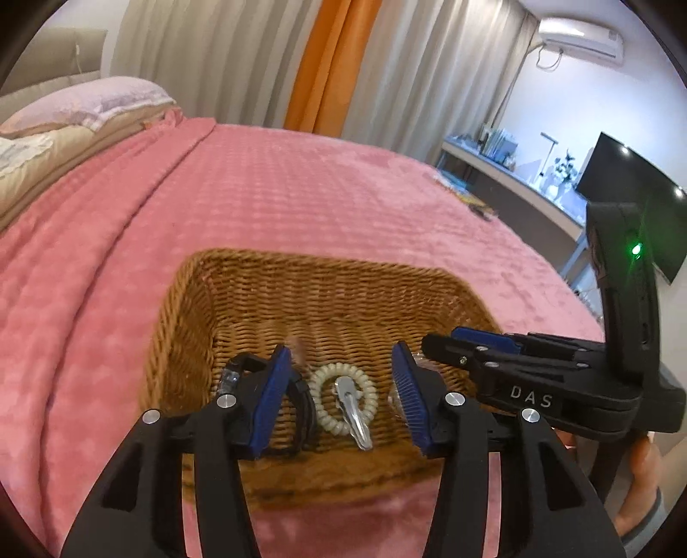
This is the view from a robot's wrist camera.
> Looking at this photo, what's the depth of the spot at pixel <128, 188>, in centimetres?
32 centimetres
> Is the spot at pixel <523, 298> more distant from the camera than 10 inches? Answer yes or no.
Yes
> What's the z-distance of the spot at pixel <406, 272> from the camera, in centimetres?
26 centimetres
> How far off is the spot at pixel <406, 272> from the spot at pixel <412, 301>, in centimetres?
4 centimetres
